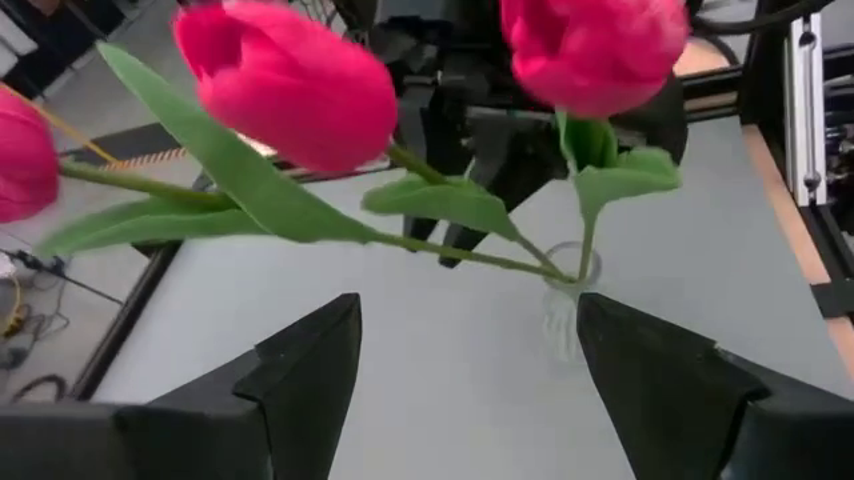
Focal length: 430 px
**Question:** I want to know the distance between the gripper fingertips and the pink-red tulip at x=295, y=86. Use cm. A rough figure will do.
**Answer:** 7 cm

